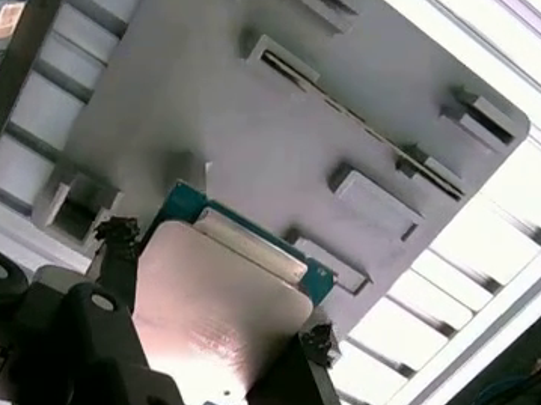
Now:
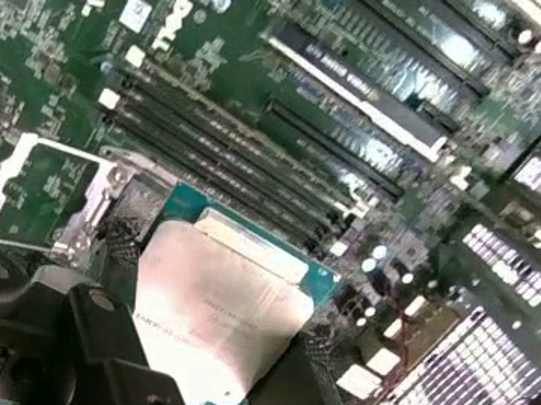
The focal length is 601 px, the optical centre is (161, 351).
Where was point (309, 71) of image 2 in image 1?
out of view
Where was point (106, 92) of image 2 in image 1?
out of view
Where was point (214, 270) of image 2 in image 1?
moved
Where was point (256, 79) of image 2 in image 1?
out of view
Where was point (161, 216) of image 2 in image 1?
moved
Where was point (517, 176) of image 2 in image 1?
out of view
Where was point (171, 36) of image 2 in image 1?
out of view
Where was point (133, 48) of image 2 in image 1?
out of view
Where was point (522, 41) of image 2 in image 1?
out of view
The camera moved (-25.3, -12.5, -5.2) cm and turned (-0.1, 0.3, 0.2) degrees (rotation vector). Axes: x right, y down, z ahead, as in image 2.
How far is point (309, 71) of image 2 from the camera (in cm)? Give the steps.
Match in image 1: out of view, so can't triangulate
Depth ≈ 23.9 cm
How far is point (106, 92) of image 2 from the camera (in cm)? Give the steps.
Match in image 1: out of view, so can't triangulate
Depth ≈ 29.3 cm
